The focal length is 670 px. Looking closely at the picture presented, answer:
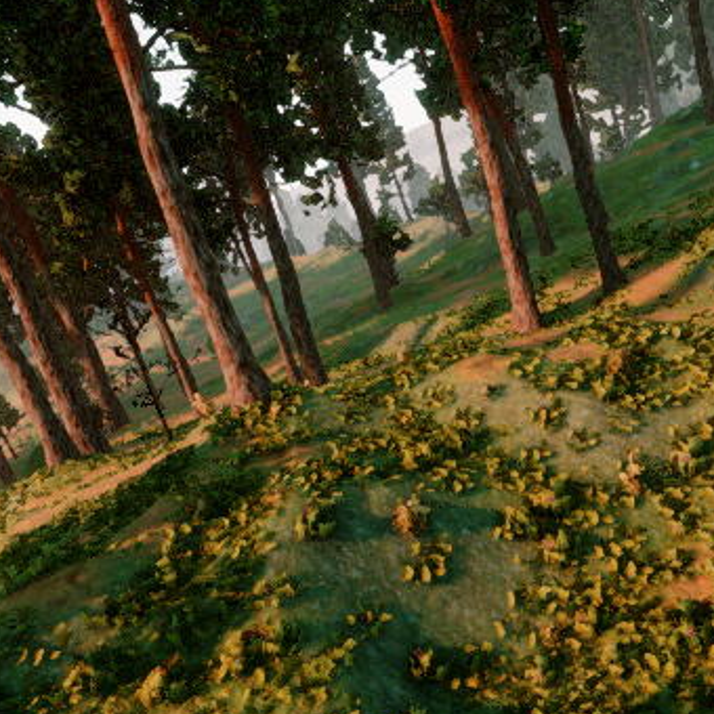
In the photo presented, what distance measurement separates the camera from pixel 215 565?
1135cm

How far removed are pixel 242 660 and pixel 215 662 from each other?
1.92 feet

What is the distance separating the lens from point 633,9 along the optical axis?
238 ft

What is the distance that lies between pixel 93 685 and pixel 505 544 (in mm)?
6610

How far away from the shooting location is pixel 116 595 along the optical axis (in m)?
11.2

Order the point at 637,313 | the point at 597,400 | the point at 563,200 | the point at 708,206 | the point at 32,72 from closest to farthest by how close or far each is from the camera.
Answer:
the point at 597,400 → the point at 637,313 → the point at 708,206 → the point at 32,72 → the point at 563,200

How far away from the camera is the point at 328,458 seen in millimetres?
13229

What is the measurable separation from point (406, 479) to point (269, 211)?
16130mm

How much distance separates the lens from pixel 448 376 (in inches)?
621

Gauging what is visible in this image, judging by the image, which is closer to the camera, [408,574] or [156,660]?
[156,660]

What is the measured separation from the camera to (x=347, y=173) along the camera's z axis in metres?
44.6

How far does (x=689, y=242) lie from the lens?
951 inches

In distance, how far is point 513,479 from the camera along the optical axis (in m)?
12.7

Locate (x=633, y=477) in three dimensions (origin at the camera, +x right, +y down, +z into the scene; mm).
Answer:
(5094, 2213, 11898)

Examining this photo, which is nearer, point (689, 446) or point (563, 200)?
point (689, 446)

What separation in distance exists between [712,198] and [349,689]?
26742 mm

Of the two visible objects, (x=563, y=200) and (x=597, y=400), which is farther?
(x=563, y=200)

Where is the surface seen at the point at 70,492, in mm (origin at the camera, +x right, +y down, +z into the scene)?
(-8511, 4073, 21163)

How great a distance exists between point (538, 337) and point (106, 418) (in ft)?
100

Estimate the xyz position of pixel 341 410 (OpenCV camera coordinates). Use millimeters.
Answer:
(-300, 1227, 15548)

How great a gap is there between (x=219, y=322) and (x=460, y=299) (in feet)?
92.1

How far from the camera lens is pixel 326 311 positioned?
66.8 metres

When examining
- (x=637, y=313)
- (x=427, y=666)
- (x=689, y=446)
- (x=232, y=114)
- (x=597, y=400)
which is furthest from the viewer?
(x=232, y=114)
